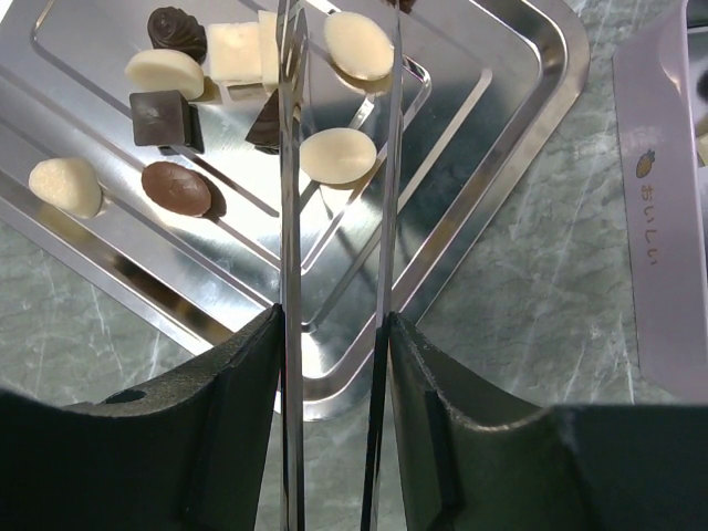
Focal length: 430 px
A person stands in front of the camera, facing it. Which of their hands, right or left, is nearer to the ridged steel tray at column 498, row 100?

Left

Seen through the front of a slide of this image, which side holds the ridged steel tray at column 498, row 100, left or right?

Right

